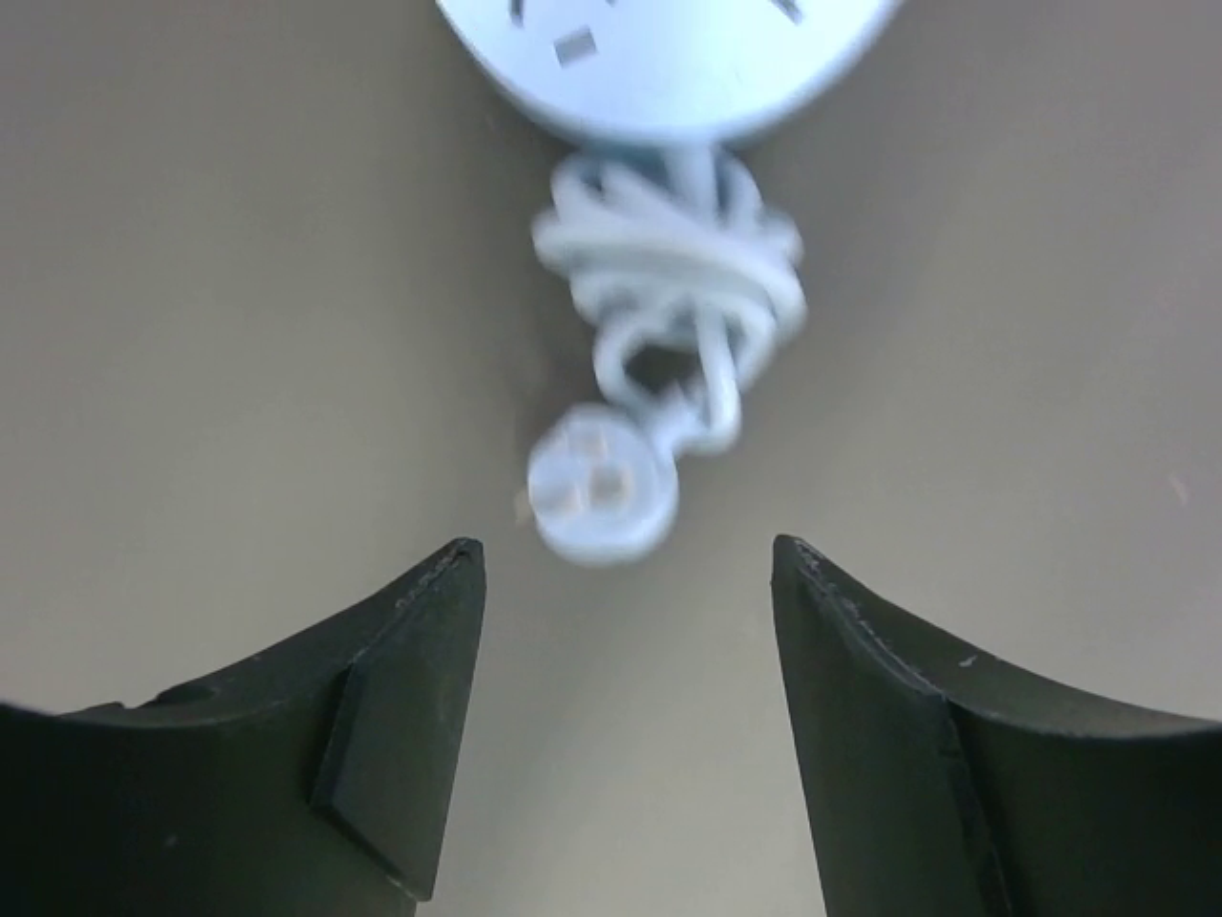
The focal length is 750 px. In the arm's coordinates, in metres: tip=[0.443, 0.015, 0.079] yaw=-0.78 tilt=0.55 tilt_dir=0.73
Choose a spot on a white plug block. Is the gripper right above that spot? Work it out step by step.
White plug block: at (600, 478)
Going straight down, the gripper lands at: (622, 495)
Offset right in the picture: about -0.005 m
Offset up in the picture: about 0.004 m
Picture right, in the arm's axes = (cos(yaw), sin(yaw)) = (cos(-0.78), sin(-0.78)) = (0.711, -0.703)
Picture up, in the arm's axes = (-sin(yaw), cos(yaw)) = (0.703, 0.711)
Move = offset right * picture right + offset up * picture up = -0.005 * (0.711, -0.703) + 0.004 * (0.703, 0.711) = (-0.001, 0.006) m
New position = tip + move = (0.443, 0.015) + (-0.001, 0.006) = (0.442, 0.021) m
Distance to move = sqrt((-0.001)^2 + 0.006^2) = 0.006 m
Lined up (within 0.02 m)? 0.006 < 0.02, so yes
